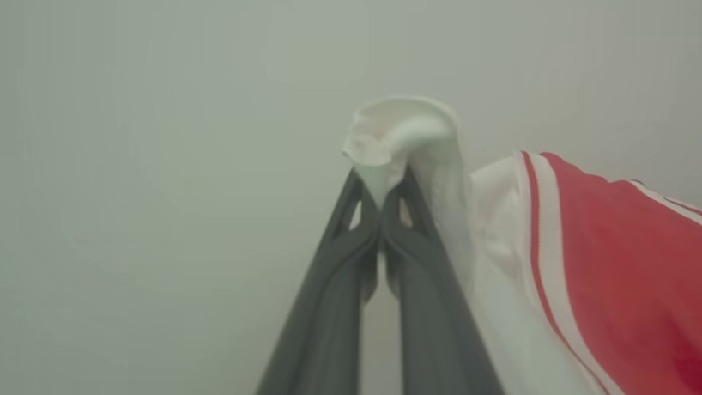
The plain pale wall @ (111, 18) and pixel (129, 192): distance?

0.102m

Distance of the plain pale wall @ (111, 18) from the lens?

0.241m

What's the depth of pixel (186, 376) in this frame?

0.312m

Give me the range from the camera to pixel (76, 223).

0.273m

How far apart, point to point, are pixel (552, 145) and pixel (682, 33)?

0.117m

From where this photo was taken, how far away is pixel (682, 33)?

0.240m

How far back from the lens is pixel (129, 192)?

0.267m

Estimate the camera's range to pixel (552, 145).

0.258m

